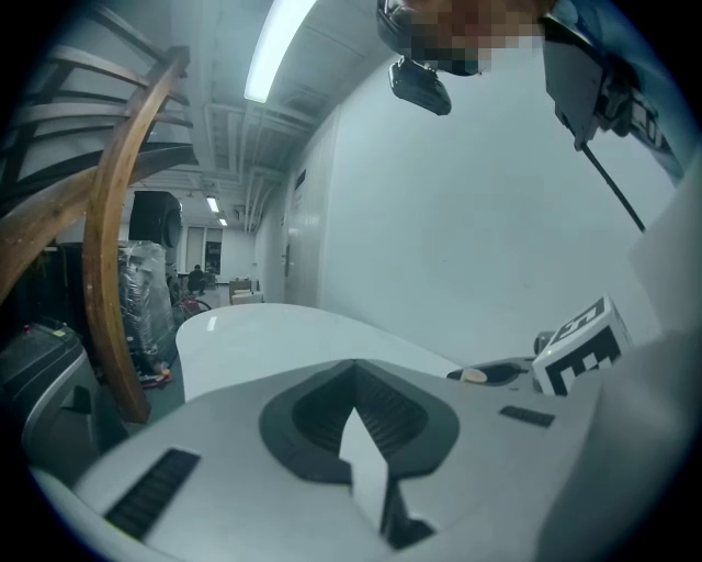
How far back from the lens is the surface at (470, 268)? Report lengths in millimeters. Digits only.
341
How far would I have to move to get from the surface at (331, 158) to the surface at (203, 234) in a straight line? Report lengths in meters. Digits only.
3.779
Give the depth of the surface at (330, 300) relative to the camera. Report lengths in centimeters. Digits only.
89.2
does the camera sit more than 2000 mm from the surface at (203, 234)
yes
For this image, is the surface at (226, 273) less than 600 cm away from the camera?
yes
